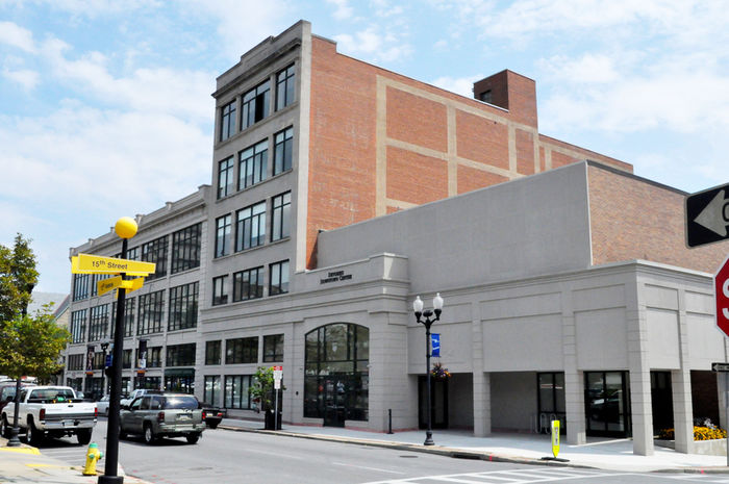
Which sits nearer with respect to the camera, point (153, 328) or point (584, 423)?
point (584, 423)

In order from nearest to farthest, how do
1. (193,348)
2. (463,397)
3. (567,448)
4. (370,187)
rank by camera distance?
(567,448) < (463,397) < (370,187) < (193,348)

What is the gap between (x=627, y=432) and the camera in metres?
28.6

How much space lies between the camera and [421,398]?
117 feet

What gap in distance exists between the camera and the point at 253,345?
4553 centimetres

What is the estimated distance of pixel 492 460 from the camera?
22469 mm

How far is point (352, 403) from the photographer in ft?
118

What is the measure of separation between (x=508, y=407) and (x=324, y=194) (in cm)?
1785

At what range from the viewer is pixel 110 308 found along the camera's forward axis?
70875 mm

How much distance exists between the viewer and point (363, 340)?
1411 inches

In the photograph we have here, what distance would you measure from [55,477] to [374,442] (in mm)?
14607

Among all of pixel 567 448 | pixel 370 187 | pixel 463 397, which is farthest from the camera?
pixel 370 187

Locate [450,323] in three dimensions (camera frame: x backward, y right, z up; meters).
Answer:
(-33.03, 4.10, -3.88)

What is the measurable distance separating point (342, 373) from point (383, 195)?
13526 mm

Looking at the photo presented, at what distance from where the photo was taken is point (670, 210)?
3131cm

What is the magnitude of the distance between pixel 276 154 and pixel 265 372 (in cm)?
1556

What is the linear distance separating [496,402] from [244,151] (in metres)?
26.9

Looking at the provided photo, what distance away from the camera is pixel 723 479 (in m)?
17.9

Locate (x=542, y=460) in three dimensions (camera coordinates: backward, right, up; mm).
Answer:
(-21594, 5539, -6822)

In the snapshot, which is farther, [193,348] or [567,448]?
[193,348]

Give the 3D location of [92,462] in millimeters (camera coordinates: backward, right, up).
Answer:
(-16344, -6430, -5213)

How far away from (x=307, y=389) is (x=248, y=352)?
797 centimetres

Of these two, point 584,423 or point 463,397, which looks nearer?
point 584,423
